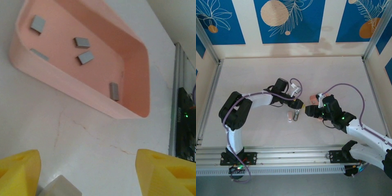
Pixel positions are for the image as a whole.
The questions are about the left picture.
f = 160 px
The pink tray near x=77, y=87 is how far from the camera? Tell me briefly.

That's 152mm.

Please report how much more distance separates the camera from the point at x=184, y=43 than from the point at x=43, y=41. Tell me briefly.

Depth difference is 407mm.

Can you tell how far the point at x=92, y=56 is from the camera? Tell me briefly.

Somewhere near 221mm.

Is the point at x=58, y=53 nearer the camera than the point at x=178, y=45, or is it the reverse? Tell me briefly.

The point at x=58, y=53 is closest.

